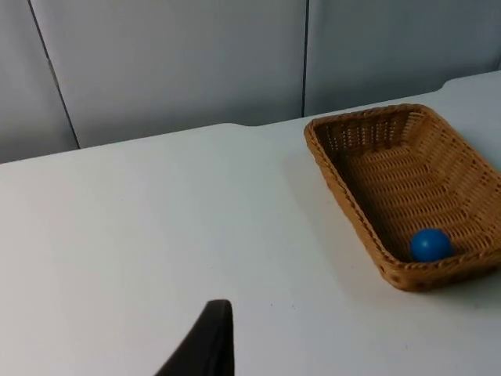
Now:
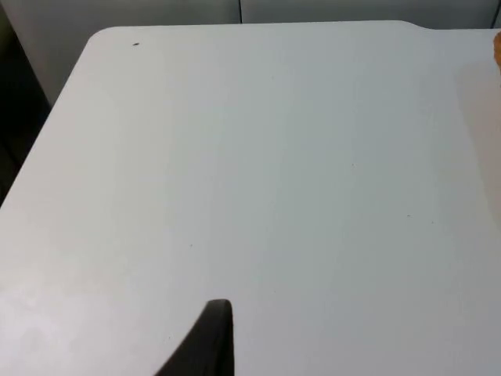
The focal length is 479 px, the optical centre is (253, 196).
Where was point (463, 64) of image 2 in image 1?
[287, 153]
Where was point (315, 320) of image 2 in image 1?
out of view
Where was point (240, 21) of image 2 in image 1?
[78, 147]
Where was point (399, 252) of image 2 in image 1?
[272, 345]
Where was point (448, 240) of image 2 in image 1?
[311, 319]
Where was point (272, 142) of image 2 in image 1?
[131, 264]
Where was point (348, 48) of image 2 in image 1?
[187, 156]
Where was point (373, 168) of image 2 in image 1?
[232, 267]
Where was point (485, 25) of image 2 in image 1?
[298, 114]
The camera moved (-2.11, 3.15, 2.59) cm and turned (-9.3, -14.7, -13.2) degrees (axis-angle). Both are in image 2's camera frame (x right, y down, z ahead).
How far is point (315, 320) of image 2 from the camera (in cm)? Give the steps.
In image 1: out of view, so can't triangulate
Estimated depth ≈ 41.1 cm
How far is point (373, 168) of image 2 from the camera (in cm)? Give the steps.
In image 1: (232, 267)
Lens distortion: small
With the camera's turn undone = (232, 267) rotated by (9.3, 14.7, 13.2) degrees = (348, 197)
Shift in y = 197 − 168 = 29 px
Pixels from centre = 197 − 196 = 1 px
Depth = (focal length × move down − pixels from centre × move ahead) ÷ shift = (479 × 3.15 − 1 × 2.59) ÷ 29 = (1508.85 − 2.59) ÷ 29 = 1506.26 ÷ 29 = 51.9 cm
